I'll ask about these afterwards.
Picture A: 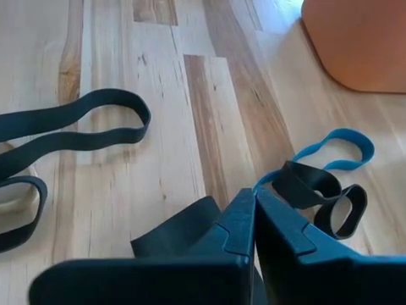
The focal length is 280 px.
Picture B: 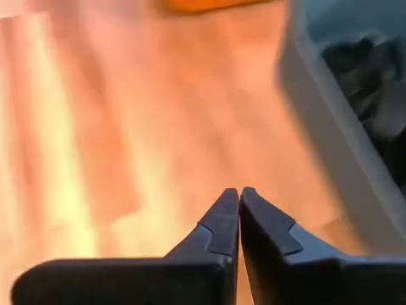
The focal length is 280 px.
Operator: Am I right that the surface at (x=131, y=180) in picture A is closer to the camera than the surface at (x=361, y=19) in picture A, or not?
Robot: yes
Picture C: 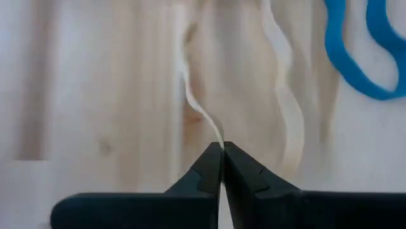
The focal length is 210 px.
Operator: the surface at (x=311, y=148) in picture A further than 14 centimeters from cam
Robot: yes
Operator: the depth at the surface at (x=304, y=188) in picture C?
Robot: roughly 14.8 centimeters
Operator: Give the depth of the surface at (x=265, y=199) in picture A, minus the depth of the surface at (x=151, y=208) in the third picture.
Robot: 5.4 centimeters
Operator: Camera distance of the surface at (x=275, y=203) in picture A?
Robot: roughly 8.6 centimeters
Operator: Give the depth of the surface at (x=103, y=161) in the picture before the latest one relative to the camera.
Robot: roughly 23.6 centimeters
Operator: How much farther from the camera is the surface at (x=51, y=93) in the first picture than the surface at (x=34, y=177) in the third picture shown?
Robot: 8.9 centimeters
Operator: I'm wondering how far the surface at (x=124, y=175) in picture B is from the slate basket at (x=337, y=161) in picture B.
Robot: roughly 17.3 centimeters
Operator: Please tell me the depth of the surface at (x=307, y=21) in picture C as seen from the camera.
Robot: roughly 15.1 centimeters
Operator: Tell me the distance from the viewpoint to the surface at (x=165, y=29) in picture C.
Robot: roughly 14.1 centimeters
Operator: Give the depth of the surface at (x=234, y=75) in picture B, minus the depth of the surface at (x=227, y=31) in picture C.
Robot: 13.5 centimeters
